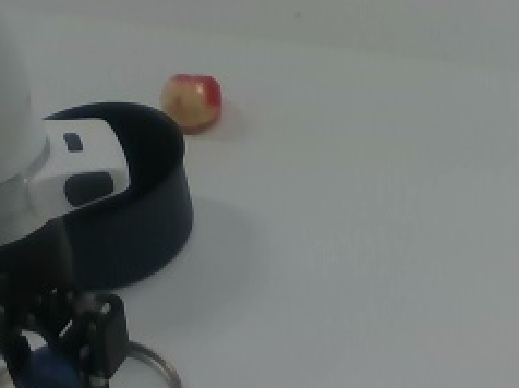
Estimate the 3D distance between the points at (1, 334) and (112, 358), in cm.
8.3
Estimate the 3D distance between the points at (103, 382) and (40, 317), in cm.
7.6
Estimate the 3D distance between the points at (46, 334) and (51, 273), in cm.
5.7
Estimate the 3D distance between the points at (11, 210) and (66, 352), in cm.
13.6
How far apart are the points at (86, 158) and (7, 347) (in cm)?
19.5
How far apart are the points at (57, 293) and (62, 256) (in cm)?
2.6
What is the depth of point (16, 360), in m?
0.97
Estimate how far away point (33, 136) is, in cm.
82.4
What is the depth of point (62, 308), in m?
0.89
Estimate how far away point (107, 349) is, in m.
0.89
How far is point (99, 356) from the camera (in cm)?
90.0
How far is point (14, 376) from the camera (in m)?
0.97
